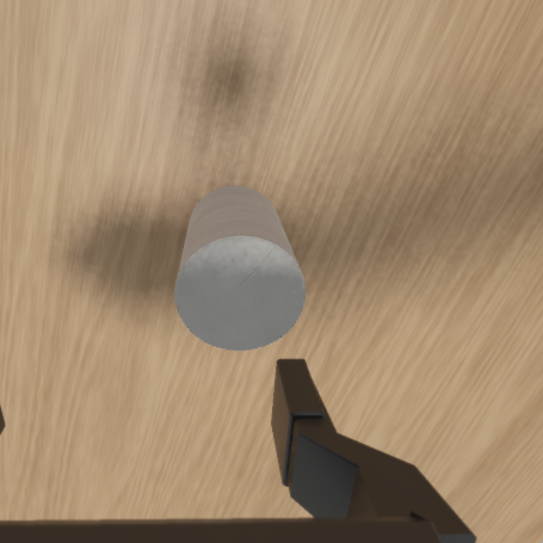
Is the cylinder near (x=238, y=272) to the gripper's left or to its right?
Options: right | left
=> right
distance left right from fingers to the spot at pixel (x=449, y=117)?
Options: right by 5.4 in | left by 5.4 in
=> right by 5.4 in
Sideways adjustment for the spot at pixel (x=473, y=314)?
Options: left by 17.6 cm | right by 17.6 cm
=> right by 17.6 cm
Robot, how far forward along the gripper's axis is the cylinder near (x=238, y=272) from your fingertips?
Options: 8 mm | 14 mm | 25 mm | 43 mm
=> 43 mm
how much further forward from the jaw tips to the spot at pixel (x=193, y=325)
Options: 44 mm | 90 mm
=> 44 mm
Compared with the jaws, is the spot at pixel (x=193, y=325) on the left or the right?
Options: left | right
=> right
